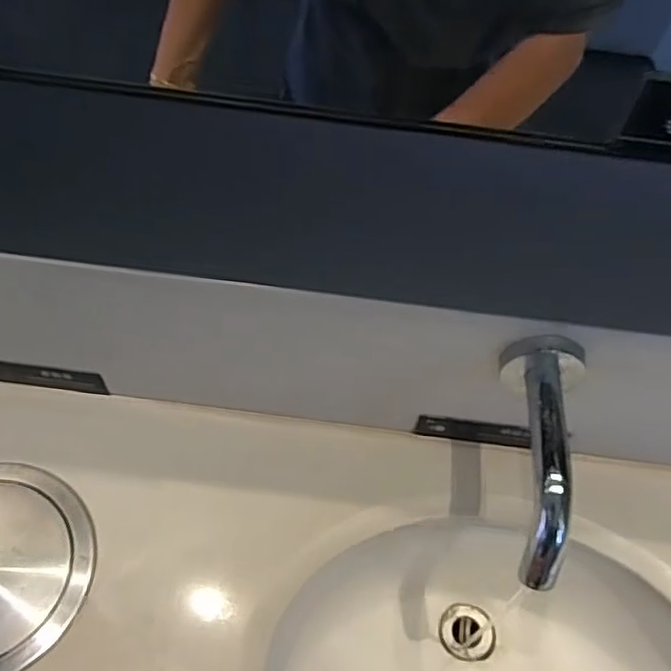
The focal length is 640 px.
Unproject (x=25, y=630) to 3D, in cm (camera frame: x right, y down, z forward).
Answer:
(-26.1, 25.1, 51.4)

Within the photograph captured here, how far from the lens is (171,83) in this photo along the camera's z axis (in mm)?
862

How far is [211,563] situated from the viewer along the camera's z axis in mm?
598

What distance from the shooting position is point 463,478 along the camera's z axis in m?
0.63

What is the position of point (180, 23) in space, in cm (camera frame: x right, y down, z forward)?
(-19.5, -38.0, 83.8)

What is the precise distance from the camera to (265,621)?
0.54m

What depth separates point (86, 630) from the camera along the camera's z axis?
522mm

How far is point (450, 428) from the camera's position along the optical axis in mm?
639

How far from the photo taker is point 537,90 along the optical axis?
2.333 feet

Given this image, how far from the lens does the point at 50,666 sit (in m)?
0.50

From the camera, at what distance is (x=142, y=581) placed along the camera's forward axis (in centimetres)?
54.2
